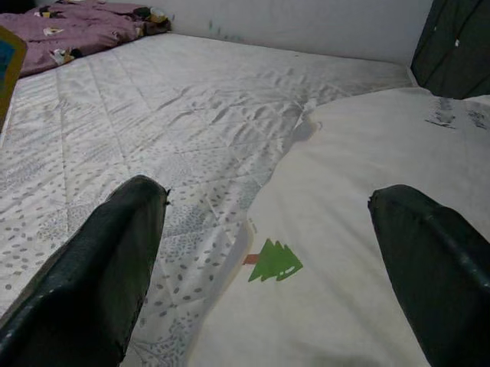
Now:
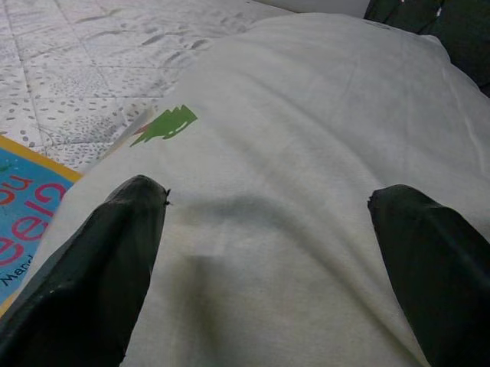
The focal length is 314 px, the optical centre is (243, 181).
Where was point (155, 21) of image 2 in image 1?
[218, 93]
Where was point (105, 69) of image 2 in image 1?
[187, 154]
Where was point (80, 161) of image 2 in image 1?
[182, 252]
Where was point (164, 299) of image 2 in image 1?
out of view
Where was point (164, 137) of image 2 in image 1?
[277, 278]
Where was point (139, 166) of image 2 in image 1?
[263, 308]
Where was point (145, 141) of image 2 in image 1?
[261, 279]
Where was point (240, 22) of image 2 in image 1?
[292, 80]
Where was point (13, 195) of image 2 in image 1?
hidden
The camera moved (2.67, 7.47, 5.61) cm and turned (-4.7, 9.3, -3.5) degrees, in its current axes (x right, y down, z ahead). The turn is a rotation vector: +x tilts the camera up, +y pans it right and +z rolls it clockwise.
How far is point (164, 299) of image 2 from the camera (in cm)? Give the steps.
In image 1: out of view, so can't triangulate
Depth by eye ≈ 11.1 cm
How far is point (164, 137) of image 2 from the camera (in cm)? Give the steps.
In image 1: (277, 278)
Lens distortion: small
Without the rotation = (277, 278) rotated by (4.7, -9.3, 3.5) degrees = (221, 250)
Shift in y = 250 - 137 = 113 px
Pixels from centre = 250 - 181 = 69 px
Depth = (focal length × move down - pixels from centre × move ahead) / shift = (314 × 7.47 - 69 × 5.61) / 113 = (2345.58 - 387.09) / 113 = 1958.49 / 113 = 17.3 cm
